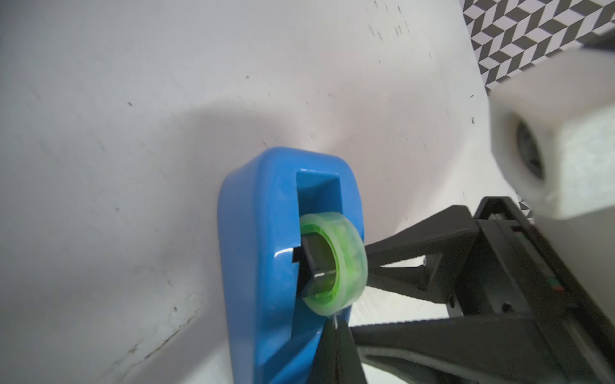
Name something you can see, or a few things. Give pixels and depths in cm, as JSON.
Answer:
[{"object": "pale green roll", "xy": [343, 262], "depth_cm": 8.6}]

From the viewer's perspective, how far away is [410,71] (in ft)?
0.830

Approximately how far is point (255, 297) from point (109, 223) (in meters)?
0.065

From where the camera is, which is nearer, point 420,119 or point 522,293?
point 522,293

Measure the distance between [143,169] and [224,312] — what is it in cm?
7.2

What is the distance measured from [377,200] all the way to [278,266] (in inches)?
5.14

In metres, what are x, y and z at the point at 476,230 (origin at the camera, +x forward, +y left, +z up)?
(0.112, -0.083, -0.016)

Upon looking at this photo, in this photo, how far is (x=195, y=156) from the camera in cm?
10.6

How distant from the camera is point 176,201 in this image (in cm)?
9.9

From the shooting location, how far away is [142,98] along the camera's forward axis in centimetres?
9.6

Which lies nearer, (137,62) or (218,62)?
(137,62)

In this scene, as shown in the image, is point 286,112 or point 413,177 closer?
point 286,112

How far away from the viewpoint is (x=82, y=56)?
85 mm

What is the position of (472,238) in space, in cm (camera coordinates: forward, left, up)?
(11.4, -8.3, -2.0)

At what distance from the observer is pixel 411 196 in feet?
0.724

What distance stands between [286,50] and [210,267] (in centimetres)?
13.8

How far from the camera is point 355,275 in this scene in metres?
0.087

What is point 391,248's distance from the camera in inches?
4.77
